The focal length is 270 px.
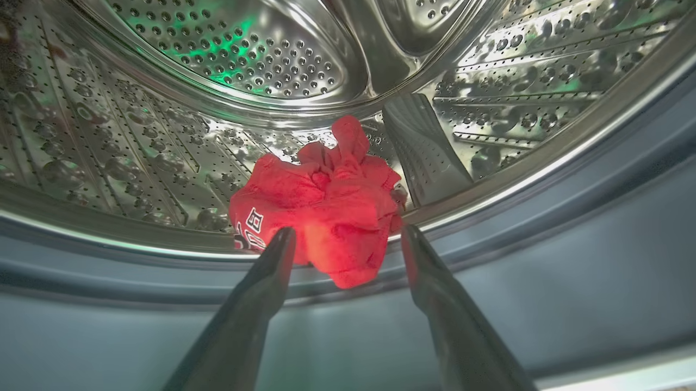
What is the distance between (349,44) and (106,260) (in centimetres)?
35.1

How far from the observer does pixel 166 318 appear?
15.2 centimetres

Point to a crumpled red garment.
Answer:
[321,200]

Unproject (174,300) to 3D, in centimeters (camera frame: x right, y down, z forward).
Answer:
(-11.0, 5.7, 15.9)

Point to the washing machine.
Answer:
[228,60]

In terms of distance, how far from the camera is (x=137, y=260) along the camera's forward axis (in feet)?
0.54

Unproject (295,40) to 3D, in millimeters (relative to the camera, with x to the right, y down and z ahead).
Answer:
(-73, -221, 337)

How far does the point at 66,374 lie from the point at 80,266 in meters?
0.06

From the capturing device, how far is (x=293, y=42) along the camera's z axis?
339mm

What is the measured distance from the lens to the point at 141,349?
136mm

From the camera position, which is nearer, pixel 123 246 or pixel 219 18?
pixel 123 246

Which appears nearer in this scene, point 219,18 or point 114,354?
point 114,354

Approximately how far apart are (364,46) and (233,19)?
0.540ft

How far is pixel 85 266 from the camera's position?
0.15 metres

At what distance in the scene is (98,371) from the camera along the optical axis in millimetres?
121

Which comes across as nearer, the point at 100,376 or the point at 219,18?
the point at 100,376

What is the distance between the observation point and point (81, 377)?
0.12 meters

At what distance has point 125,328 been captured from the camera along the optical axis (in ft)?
0.46
